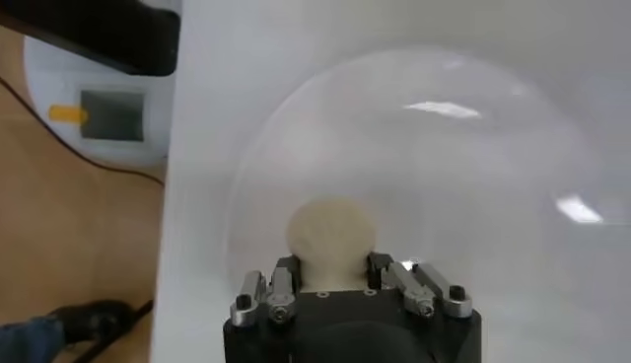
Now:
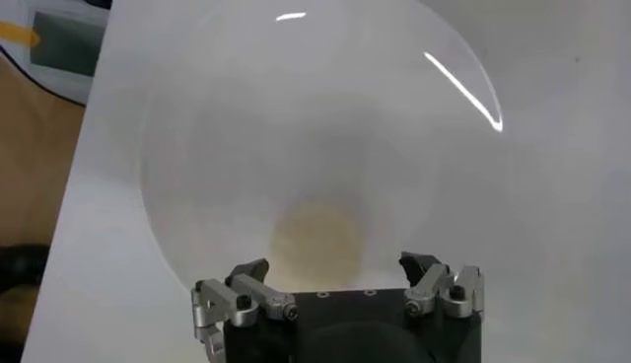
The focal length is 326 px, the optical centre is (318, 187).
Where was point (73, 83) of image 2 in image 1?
[123, 150]
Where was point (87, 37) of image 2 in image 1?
[128, 105]
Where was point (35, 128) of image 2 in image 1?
[90, 191]
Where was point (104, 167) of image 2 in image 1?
[189, 278]
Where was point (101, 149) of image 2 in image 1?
[184, 261]
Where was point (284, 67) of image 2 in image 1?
[351, 151]
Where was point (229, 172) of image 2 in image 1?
hidden
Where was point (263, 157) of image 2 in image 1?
hidden
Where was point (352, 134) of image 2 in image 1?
[431, 208]
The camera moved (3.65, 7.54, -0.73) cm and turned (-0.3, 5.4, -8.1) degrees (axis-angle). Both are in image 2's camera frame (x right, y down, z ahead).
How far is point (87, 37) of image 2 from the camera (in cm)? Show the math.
Same point in image 1: (128, 105)
Lens distortion: small
With the camera's turn undone = (128, 105) rotated by (0.3, -5.4, 8.1) degrees = (99, 68)
Shift in y = 68 - 37 = 31 px
Pixels from centre = 68 - 187 = -119 px
Depth = (focal length × move down - pixels from centre × move ahead) / shift = (326 × 7.54 - (-119) × (-0.73)) / 31 = (2458.04 - 86.87) / 31 = 2371.17 / 31 = 76.5 cm
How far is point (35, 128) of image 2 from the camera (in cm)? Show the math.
Same point in image 1: (90, 191)
Lens distortion: small
With the camera's turn undone = (90, 191) rotated by (0.3, -5.4, 8.1) degrees = (43, 153)
Shift in y = 153 - 128 = 25 px
Pixels from centre = 153 - 187 = -34 px
Depth = (focal length × move down - pixels from centre × move ahead) / shift = (326 × 7.54 - (-34) × (-0.73)) / 25 = (2458.04 - 24.82) / 25 = 2433.22 / 25 = 97.3 cm
